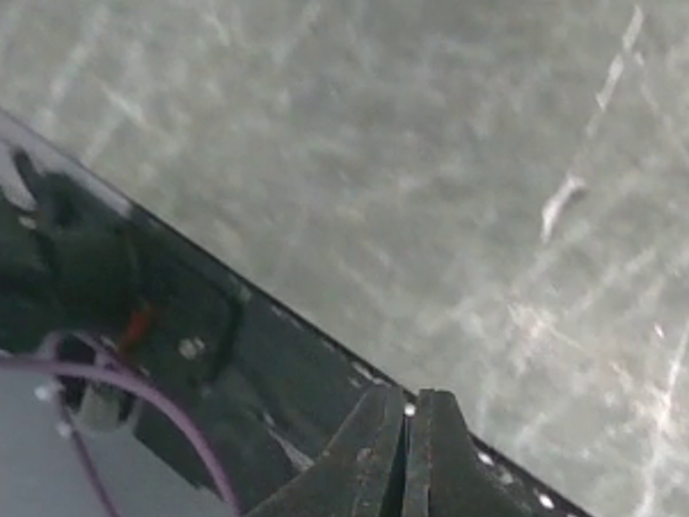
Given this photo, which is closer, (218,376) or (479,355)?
(479,355)

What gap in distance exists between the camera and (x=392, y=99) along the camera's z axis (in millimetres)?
515

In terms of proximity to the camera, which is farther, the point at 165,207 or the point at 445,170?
the point at 165,207

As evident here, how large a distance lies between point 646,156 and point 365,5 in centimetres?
18.1

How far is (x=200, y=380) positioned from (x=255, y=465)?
0.062m

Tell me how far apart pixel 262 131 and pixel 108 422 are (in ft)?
0.709

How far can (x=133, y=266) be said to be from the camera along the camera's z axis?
2.034 ft

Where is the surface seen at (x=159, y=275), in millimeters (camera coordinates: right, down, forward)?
(-110, 11, 616)

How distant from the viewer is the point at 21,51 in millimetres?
726

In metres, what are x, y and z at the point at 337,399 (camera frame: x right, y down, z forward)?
(-0.003, 0.075, 0.535)

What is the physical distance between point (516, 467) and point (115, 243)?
0.943 feet

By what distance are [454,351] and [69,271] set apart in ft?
0.765

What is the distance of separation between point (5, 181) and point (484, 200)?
0.396 meters

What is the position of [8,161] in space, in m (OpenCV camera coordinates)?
(-0.236, -0.068, 0.731)

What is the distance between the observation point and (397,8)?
51.5 centimetres

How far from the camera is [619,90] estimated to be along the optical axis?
0.435 metres

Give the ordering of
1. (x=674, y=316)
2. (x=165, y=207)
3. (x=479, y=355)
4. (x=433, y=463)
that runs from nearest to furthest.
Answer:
(x=433, y=463)
(x=674, y=316)
(x=479, y=355)
(x=165, y=207)

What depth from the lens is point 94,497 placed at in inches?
26.03

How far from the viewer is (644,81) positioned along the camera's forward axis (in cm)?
42.7

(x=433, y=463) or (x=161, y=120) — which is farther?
(x=161, y=120)

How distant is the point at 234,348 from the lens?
583 mm

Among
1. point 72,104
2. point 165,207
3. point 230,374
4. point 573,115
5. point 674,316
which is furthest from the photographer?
point 72,104

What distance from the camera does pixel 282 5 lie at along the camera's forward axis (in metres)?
0.566
